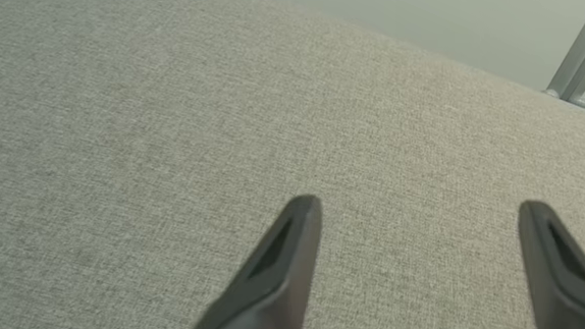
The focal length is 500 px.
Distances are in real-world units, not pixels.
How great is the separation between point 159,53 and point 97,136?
8.6 cm

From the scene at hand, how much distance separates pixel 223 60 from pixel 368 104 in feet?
0.318

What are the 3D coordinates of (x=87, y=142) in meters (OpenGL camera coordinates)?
(-0.096, 0.010, -0.265)

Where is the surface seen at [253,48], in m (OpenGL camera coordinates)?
(-0.026, 0.079, -0.362)

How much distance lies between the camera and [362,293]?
0.733 ft

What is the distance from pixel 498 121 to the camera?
1.182 feet

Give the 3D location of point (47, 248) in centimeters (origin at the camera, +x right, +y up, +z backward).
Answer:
(-9.5, -3.4, -21.9)

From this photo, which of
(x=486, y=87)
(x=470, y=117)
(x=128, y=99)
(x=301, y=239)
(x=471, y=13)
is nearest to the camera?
(x=301, y=239)

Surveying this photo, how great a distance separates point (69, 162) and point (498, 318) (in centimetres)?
21.4

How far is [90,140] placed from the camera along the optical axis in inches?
10.51

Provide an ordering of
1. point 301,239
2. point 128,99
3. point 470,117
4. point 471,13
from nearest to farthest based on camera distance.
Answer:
point 301,239
point 128,99
point 470,117
point 471,13

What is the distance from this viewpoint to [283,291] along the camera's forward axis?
0.281ft

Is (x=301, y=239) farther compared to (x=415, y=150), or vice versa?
(x=415, y=150)

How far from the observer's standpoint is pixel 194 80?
0.320 m

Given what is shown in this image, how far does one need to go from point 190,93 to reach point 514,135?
0.224 metres

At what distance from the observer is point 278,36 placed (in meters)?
0.387

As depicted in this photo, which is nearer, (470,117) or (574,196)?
(574,196)

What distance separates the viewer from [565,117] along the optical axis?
39.5cm

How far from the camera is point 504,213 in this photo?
280 millimetres

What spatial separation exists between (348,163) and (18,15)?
218 millimetres

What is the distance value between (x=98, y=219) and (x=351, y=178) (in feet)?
0.402

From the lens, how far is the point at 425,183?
0.940 ft
